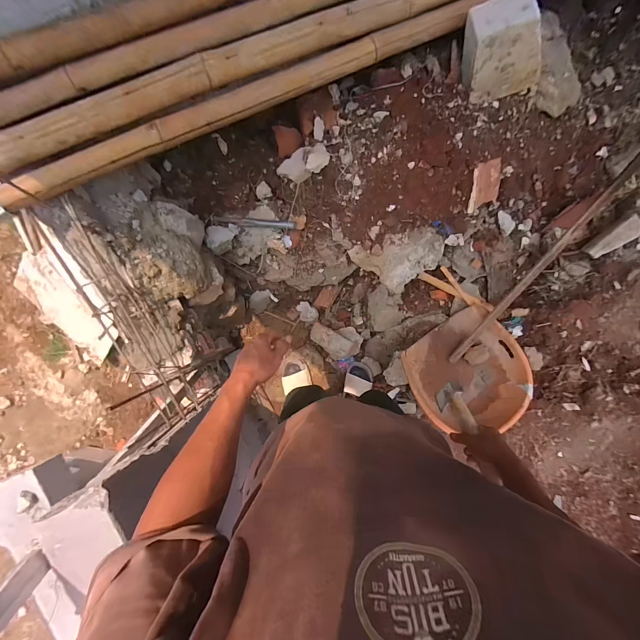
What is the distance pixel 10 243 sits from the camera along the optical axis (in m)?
1.585

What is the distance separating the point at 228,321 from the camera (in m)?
1.188

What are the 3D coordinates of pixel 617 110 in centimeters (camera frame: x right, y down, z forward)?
(96.4, -68.0, 96.7)

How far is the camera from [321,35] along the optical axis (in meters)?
0.672

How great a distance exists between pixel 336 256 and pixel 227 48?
1.985 feet

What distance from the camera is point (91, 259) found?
76.8cm

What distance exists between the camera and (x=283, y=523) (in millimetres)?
260

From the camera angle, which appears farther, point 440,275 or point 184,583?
point 440,275

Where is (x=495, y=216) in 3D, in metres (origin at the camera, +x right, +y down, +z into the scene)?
(0.604, -0.355, 1.027)

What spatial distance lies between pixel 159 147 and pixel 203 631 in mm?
815

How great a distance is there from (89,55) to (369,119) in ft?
2.098

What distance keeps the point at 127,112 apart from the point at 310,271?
0.656 metres

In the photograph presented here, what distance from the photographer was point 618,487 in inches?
42.22

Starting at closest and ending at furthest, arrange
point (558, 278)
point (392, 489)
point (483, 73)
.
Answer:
point (392, 489), point (483, 73), point (558, 278)

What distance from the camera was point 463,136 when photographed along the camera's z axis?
827mm

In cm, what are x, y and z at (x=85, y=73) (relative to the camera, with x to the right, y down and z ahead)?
(-47.4, -49.7, 60.3)

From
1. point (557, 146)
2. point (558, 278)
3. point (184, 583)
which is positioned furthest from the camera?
point (558, 278)

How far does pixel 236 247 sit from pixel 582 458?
1505 millimetres

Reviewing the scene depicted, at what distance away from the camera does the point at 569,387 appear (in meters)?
1.114

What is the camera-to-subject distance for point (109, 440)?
139.1 cm

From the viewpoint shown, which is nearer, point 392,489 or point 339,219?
point 392,489

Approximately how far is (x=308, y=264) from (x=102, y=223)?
0.618m
